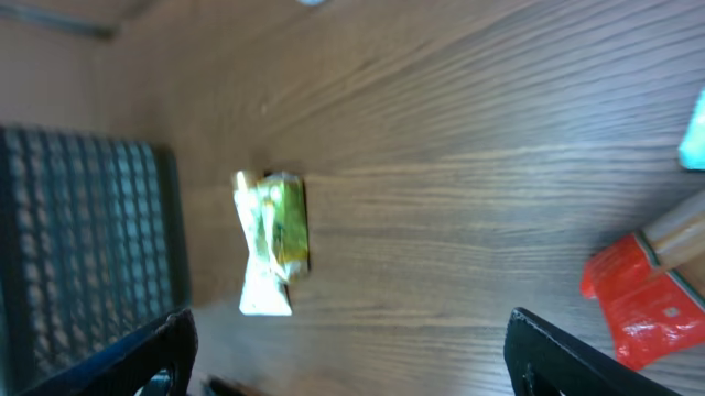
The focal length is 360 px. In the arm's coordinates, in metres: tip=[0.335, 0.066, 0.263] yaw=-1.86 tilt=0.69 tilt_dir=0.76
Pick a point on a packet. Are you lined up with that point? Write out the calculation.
Packet: pixel (644, 274)
Where the gripper would land if it went straight down: (531, 210)
Offset right in the picture: about 0.077 m
Offset up in the picture: about -0.028 m
Picture right, in the arm's axes = (cos(yaw), sin(yaw)) = (cos(-1.86), sin(-1.86)) = (-0.285, -0.958)
Picture up, in the arm's axes = (-sin(yaw), cos(yaw)) = (0.958, -0.285)
Move = offset right * picture right + offset up * picture up = 0.077 * (-0.285, -0.958) + (-0.028) * (0.958, -0.285) = (-0.049, -0.066) m
New position = tip + move = (0.335, 0.066) + (-0.049, -0.066) = (0.286, 0.000) m
Distance to move = sqrt((-0.049)^2 + (-0.066)^2) = 0.082 m
Lined up (within 0.02 m)? 0.082 >= 0.02, so no
